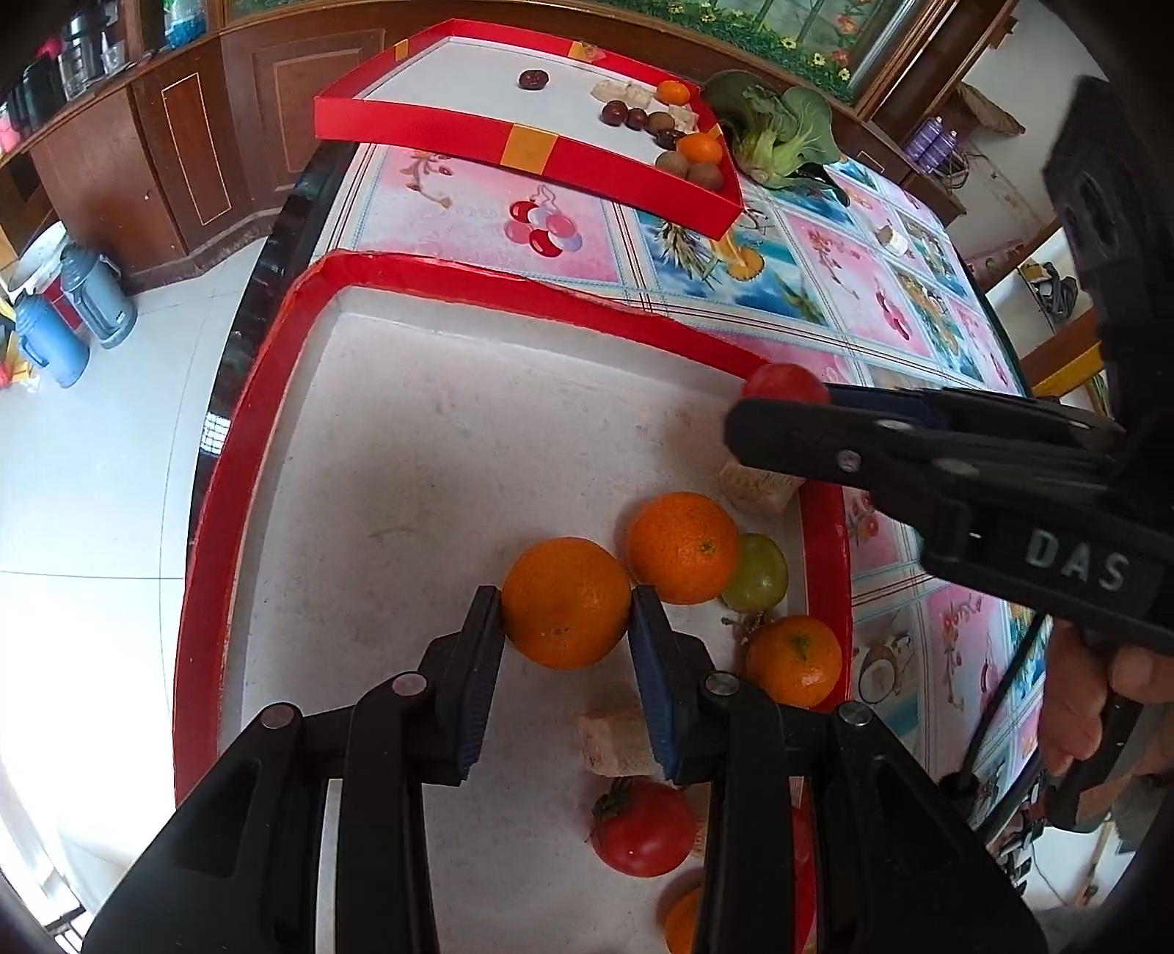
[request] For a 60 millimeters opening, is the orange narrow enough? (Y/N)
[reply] Y
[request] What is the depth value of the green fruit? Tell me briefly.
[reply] 137 millimeters from the camera.
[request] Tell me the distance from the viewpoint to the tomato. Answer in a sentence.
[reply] That's 118 millimeters.
